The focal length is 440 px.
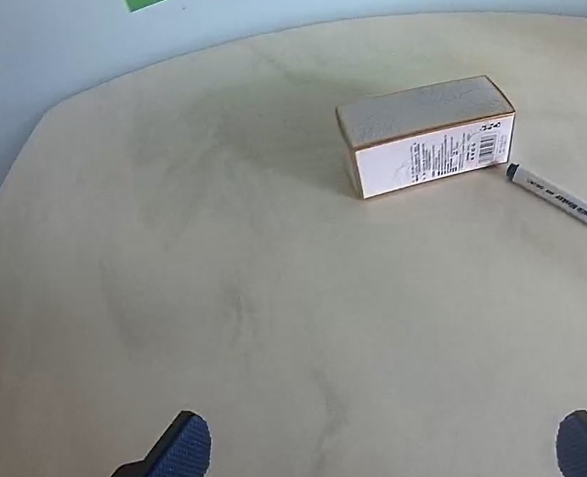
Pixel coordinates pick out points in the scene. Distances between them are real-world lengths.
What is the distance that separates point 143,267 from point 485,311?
0.240 metres

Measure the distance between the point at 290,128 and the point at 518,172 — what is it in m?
0.187

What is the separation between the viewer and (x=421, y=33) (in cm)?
41.2

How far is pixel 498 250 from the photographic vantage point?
0.793ft

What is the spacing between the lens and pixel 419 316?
23.1cm

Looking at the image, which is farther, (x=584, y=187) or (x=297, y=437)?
(x=584, y=187)

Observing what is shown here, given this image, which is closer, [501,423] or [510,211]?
[501,423]

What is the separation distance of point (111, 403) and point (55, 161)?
1.104 feet

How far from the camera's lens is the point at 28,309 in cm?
33.3

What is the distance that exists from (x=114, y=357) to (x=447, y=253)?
0.231 meters

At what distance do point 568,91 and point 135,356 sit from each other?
404 mm

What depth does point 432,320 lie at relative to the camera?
228 millimetres

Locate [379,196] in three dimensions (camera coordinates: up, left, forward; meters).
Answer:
(0.029, -0.057, 0.290)

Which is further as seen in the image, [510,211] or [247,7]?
[247,7]

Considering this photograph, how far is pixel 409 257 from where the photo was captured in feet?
0.841

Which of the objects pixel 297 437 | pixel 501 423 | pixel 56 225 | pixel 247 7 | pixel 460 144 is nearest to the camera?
pixel 501 423

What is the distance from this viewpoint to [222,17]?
1.616 ft

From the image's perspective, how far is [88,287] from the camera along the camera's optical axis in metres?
0.322

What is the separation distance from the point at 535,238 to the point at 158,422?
0.258 metres

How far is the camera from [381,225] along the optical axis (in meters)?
0.276

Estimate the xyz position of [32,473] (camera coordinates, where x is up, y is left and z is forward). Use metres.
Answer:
(-0.155, 0.202, 0.241)

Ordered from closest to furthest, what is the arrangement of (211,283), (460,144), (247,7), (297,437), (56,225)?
(297,437) < (460,144) < (211,283) < (56,225) < (247,7)

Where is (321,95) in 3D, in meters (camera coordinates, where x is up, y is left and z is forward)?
(0.129, -0.021, 0.379)
